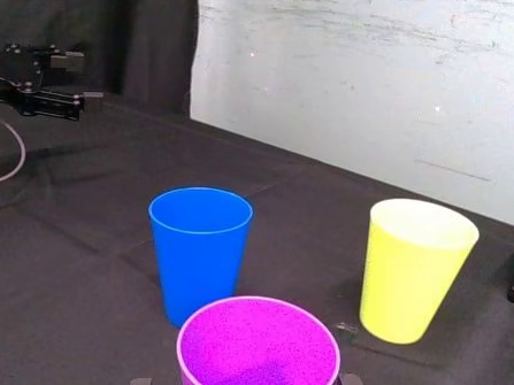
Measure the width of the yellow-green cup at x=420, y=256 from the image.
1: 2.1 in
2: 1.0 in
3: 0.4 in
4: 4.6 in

1

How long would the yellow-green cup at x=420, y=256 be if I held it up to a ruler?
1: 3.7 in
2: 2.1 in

1

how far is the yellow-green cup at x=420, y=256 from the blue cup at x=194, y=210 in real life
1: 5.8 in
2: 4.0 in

1

